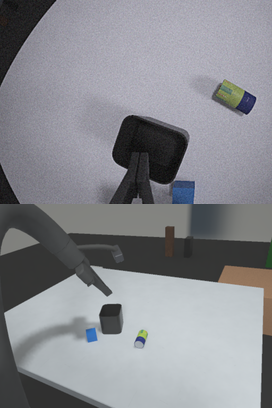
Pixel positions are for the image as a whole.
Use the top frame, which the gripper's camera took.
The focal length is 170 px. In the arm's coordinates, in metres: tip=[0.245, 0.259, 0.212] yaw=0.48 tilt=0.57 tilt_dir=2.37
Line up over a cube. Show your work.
Cube: pixel (183, 193)
Going straight down, the gripper lands at: (168, 142)
Offset right in the image ≈ 0.031 m
Offset up in the image ≈ -0.079 m
Image right, in the arm's axes = (cos(yaw), sin(yaw)) = (cos(0.48), sin(0.48)) = (0.887, 0.462)
Image up, in the arm's axes = (-sin(yaw), cos(yaw)) = (-0.462, 0.887)
Move = offset right × image right + offset up × image up = 0.031 × (0.887, 0.462) + (-0.079) × (-0.462, 0.887) = (0.064, -0.056) m
Target = tip + move = (0.245, 0.259) + (0.064, -0.056) = (0.309, 0.203) m
Distance to move = √(0.064² + (-0.056)²) = 0.085 m
Already lined up (within 0.02 m)? 0.085 ≥ 0.02, so no
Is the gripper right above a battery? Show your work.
Battery: pixel (235, 96)
Going straight down, the gripper lands at: (168, 142)
Offset right in the image ≈ 0.109 m
Offset up in the image ≈ 0.069 m
Image right, in the arm's axes = (cos(yaw), sin(yaw)) = (cos(0.48), sin(0.48)) = (0.887, 0.462)
Image up, in the arm's axes = (-sin(yaw), cos(yaw)) = (-0.462, 0.887)
Move = offset right × image right + offset up × image up = 0.109 × (0.887, 0.462) + 0.069 × (-0.462, 0.887) = (0.065, 0.112) m
Target = tip + move = (0.245, 0.259) + (0.065, 0.112) = (0.310, 0.371) m
Distance to move = √(0.065² + 0.112²) = 0.129 m
Lined up (within 0.02 m)? 0.129 ≥ 0.02, so no
